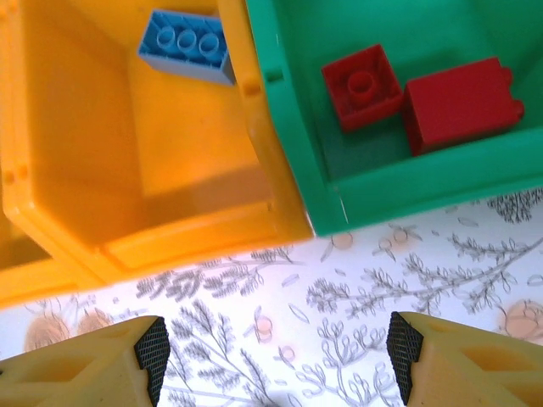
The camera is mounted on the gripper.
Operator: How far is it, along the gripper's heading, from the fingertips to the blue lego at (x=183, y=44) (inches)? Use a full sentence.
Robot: Along the gripper's pointing direction, the blue lego at (x=183, y=44) lies ahead of the fingertips by 6.2 inches.
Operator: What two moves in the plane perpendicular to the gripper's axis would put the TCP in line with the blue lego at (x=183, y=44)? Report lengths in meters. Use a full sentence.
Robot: In the gripper frame, pointing the fingers straight at the blue lego at (x=183, y=44) calls for a shift of 0.056 meters to the left and 0.075 meters up.
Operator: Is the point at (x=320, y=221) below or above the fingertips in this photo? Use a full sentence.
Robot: In the photo, the point at (x=320, y=221) is above the fingertips.
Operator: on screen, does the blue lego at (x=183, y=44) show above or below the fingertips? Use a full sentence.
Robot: In the image, the blue lego at (x=183, y=44) is above the fingertips.
